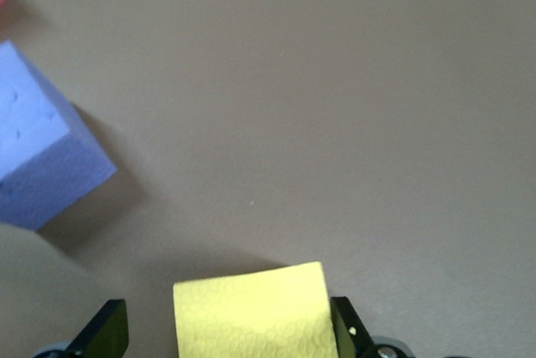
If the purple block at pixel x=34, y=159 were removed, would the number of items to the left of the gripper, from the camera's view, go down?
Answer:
yes
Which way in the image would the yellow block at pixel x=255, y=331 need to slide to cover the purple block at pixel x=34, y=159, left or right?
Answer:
left
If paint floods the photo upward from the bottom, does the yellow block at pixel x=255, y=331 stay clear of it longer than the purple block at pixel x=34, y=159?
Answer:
no
